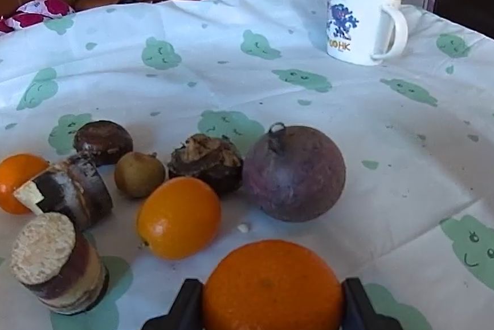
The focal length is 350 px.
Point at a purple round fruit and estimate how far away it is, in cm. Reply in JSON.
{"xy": [294, 174], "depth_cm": 15.5}
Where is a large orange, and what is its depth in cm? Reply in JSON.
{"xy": [273, 311], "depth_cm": 9.6}
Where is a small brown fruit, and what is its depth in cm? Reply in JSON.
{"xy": [139, 174], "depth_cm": 17.8}
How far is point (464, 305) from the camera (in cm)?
14.5
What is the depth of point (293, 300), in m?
0.099
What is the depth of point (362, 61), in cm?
38.6
